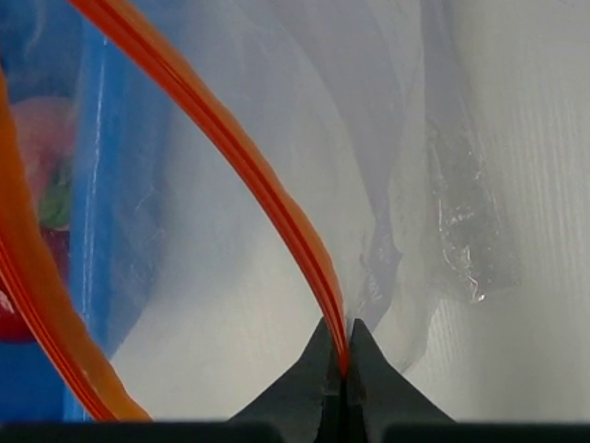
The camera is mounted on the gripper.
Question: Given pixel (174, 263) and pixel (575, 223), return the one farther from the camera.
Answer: pixel (174, 263)

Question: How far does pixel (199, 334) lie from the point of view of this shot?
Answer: roughly 37.6 cm

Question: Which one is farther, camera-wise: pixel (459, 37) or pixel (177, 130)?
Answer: pixel (177, 130)

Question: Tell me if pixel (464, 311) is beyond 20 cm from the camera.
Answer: yes

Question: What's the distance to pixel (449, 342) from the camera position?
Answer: roughly 34.0 cm

